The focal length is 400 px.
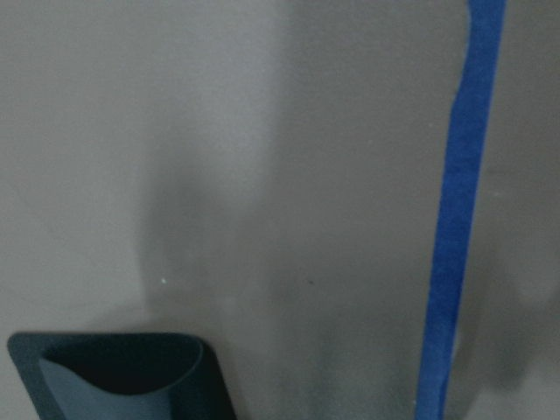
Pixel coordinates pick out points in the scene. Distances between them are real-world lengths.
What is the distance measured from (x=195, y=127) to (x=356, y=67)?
5.4cm

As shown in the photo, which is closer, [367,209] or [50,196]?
[367,209]

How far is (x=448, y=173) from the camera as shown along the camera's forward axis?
123 mm

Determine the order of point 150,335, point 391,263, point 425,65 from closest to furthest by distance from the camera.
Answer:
point 425,65
point 391,263
point 150,335

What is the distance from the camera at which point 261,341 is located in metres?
0.158

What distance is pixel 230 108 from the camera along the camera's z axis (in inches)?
5.06

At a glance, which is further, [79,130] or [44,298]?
[44,298]

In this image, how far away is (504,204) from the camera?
0.123 metres

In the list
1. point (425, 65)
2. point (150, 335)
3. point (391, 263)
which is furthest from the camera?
point (150, 335)

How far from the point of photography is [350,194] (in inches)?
5.15

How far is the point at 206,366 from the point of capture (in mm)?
155

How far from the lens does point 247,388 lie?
168mm

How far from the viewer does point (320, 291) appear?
5.73 inches

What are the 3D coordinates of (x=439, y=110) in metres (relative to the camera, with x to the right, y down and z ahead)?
(0.046, -0.028, 0.117)

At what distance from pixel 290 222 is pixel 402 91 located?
55 mm

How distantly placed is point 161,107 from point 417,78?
0.080 metres

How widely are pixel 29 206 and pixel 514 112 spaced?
6.75 inches

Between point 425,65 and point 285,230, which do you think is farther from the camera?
point 285,230

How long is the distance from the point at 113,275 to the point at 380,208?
0.106 meters

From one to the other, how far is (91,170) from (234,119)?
58mm

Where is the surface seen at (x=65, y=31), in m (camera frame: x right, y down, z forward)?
(-0.069, -0.057, 0.130)

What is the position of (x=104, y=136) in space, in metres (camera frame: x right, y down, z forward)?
(-0.061, -0.025, 0.140)

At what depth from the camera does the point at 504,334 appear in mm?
138
